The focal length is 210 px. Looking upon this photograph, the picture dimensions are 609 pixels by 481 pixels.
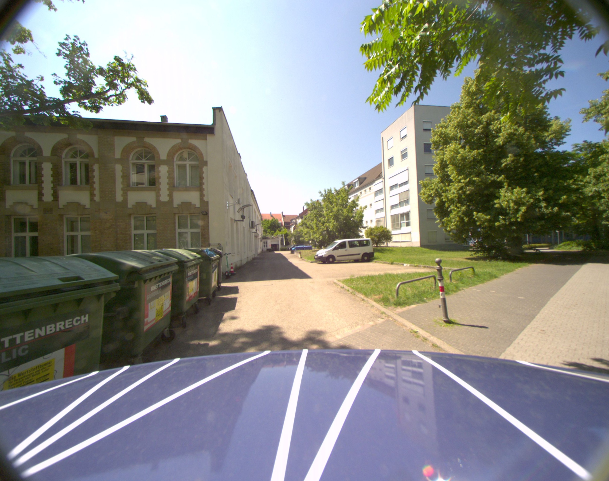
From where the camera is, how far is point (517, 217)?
1125 cm

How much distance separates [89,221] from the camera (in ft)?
33.8

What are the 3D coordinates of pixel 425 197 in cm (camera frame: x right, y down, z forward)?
(901, -341, 1615)

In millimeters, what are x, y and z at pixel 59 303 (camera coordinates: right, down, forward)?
(-1843, 455, 1602)

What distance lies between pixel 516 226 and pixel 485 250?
293 centimetres

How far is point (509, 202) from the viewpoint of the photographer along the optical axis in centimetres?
1178

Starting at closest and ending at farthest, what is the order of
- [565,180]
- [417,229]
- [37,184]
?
[37,184]
[565,180]
[417,229]

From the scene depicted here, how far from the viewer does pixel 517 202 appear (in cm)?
1154

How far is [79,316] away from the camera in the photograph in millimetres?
1649

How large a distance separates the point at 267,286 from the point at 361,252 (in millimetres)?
10846

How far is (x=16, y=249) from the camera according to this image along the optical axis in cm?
1016

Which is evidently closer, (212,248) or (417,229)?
(212,248)

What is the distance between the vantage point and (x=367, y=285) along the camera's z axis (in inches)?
284

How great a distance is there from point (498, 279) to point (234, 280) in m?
10.8

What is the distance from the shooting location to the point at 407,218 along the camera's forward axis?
108ft

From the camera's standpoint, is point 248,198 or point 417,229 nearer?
point 248,198

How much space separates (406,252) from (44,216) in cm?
2723

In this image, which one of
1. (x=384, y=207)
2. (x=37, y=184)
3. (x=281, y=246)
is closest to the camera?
(x=37, y=184)

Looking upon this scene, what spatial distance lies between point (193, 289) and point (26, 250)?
39.5 feet

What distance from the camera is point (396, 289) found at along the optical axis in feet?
20.9

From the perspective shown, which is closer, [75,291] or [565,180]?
[75,291]

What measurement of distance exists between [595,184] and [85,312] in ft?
66.0

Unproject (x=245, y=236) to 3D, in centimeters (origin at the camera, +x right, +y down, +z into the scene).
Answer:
(-552, -58, 1968)
